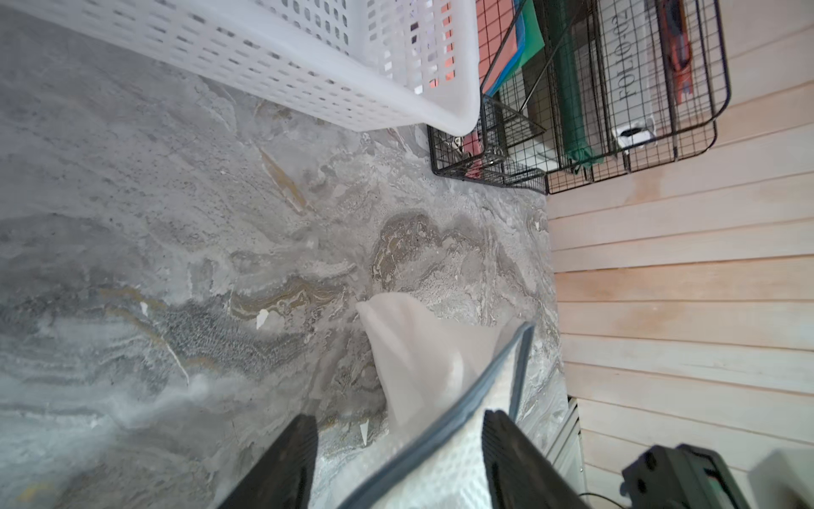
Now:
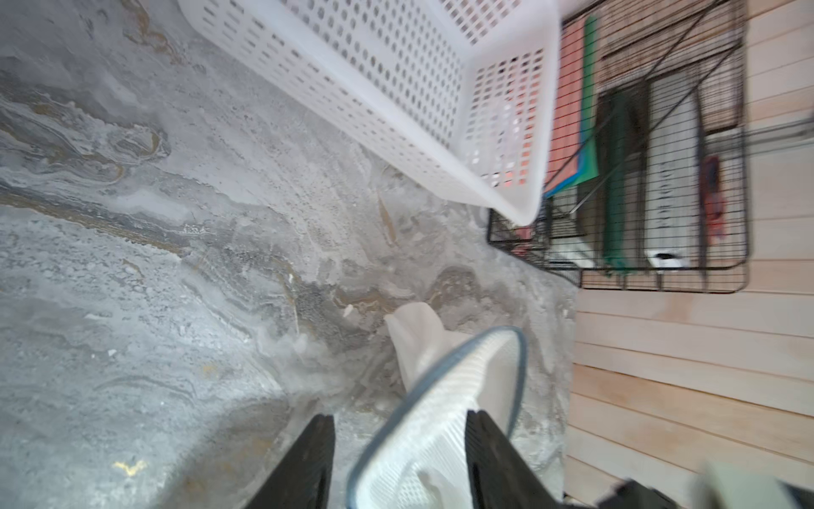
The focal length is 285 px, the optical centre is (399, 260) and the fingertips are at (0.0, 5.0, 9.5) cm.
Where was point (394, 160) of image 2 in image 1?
[271, 92]
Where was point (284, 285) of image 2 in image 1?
[136, 322]
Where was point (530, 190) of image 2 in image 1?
[464, 83]
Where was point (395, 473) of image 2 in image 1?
out of view
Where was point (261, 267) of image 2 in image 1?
[79, 311]
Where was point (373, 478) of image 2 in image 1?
out of view
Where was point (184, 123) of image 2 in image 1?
out of view
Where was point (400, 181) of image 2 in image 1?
[290, 121]
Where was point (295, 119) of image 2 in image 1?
[52, 54]
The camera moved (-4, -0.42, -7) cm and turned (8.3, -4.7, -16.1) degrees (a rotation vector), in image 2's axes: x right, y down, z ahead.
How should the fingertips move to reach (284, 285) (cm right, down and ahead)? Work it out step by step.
In image 1: (136, 322)
Lens distortion: small
Corrected for the turn = (136, 322) rotated by (-8.3, 4.7, 16.1) degrees = (159, 290)
Parallax in x = 159 - 284 = -125 px
Pixels from centre = 159 - 399 = -240 px
Depth = (focal length · move right - pixels from centre · move ahead) / parallax = (285 · (-4) - (-240) · (-7)) / (-125) = (-1140 - 1680) / (-125) = -2820 / (-125) = 22.6 cm
Right of the camera = (x - centre x) · depth / focal length = (284 - 399) · 22.6 / 285 = -9.1 cm
Down from the camera = (y - centre y) · depth / focal length = (285 - 260) · 22.6 / 285 = 2.0 cm
Offset = (right, down, depth) - fingertips = (-9.1, 2.0, 22.6) - (0.0, 5.0, 9.5) = (-9.1, -3.0, 13.1) cm
Would the fingertips close on that exact spot? no
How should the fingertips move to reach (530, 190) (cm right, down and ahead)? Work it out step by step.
In image 1: (464, 83)
Lens distortion: small, but non-square pixels can throw off triangulation
Estimated depth ≈ 28.2 cm
Right of the camera ≈ 13.0 cm
Down from the camera ≈ -6.5 cm
Offset = (right, down, depth) - fingertips = (13.0, -6.5, 28.2) - (0.0, 5.0, 9.5) = (13.0, -11.5, 18.7) cm
Would the fingertips close on that exact spot? no
